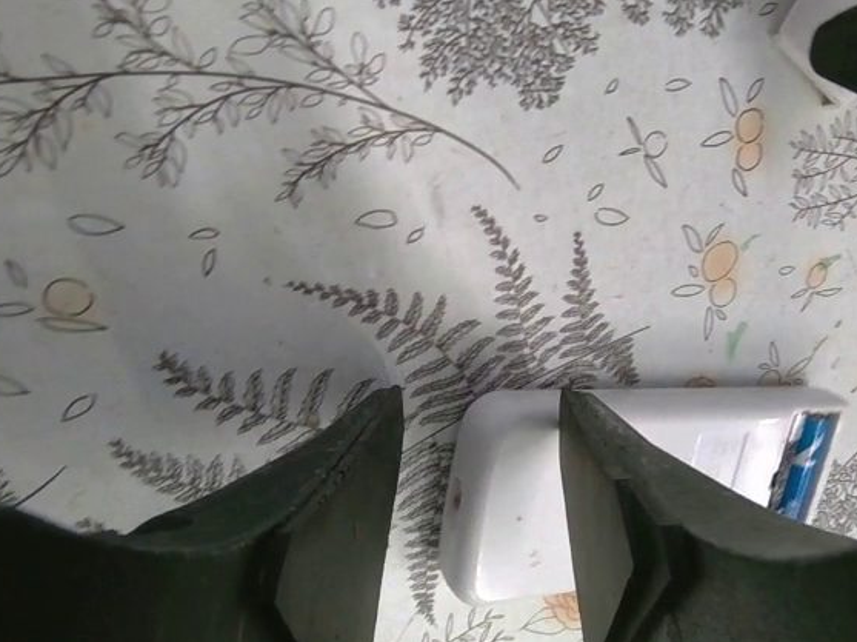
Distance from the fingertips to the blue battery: 12.4 cm.
